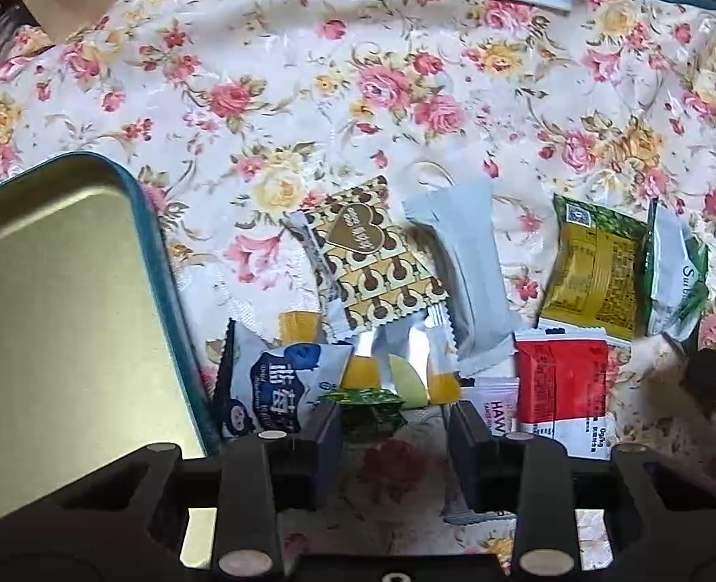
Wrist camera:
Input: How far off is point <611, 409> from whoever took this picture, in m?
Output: 0.222 m
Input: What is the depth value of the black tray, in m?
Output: I'd need a view that shows the black tray, and this one doesn't.
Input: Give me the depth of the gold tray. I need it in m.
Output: 0.225 m
